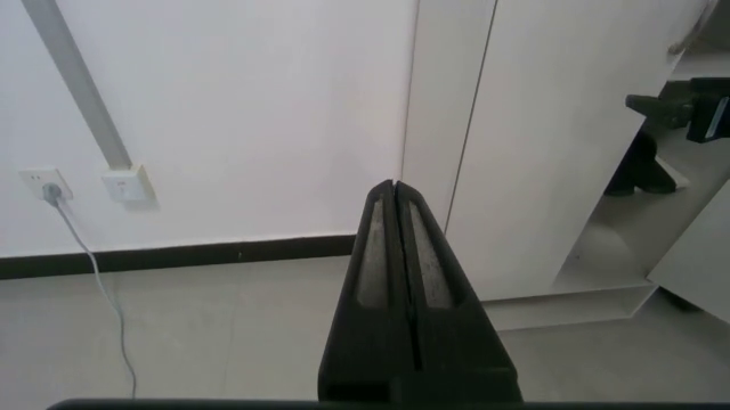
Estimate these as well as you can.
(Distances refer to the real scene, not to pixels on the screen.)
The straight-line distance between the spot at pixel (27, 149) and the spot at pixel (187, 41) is 32.4 cm.
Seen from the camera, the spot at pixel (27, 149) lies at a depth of 58.4 cm.
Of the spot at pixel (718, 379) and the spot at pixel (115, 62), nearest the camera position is the spot at pixel (115, 62).
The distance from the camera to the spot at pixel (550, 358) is 69.6 cm.
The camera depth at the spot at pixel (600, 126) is 42.4 cm.
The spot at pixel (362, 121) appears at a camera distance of 63.2 cm.
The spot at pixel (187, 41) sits 52.3 cm from the camera.
